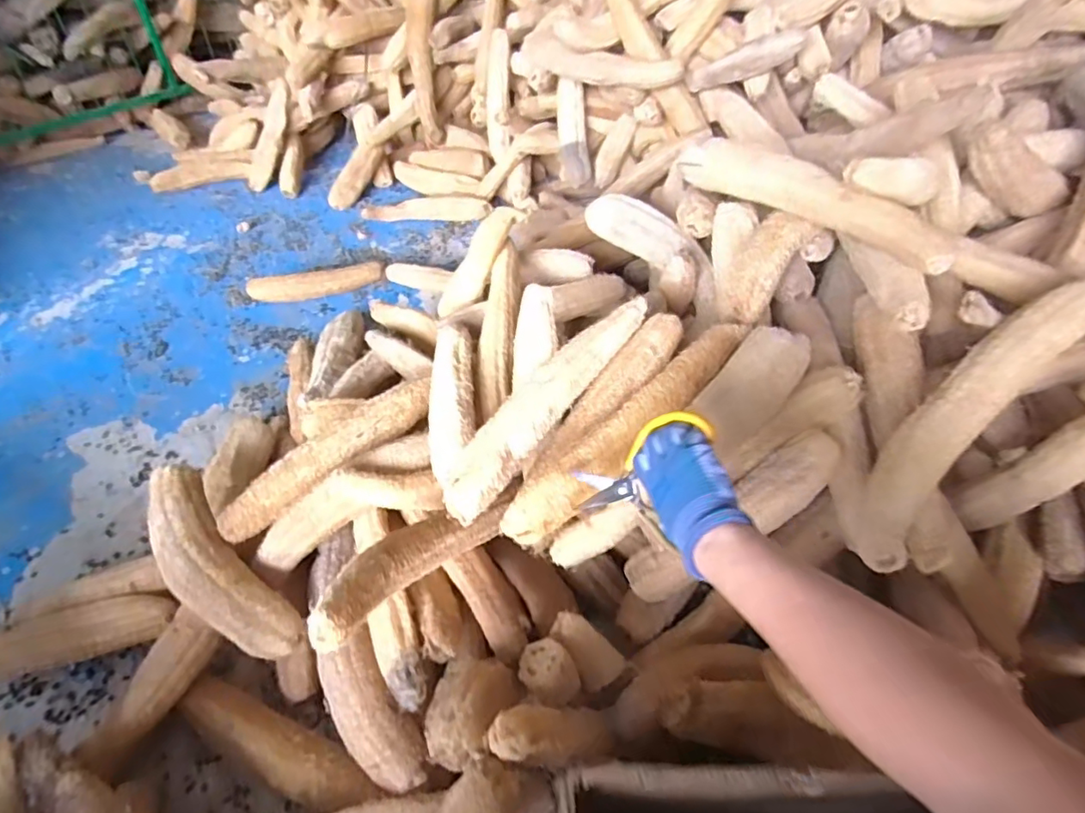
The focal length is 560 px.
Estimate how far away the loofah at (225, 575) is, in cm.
78.3
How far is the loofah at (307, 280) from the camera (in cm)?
148.6
